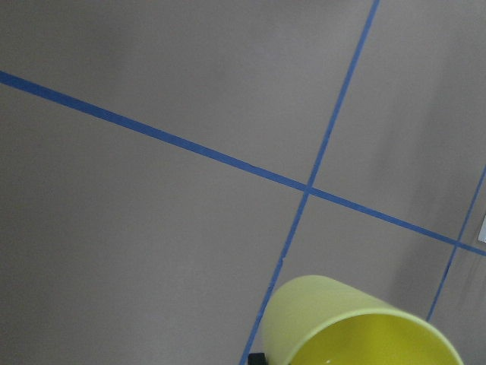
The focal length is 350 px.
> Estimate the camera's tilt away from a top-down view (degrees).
29 deg
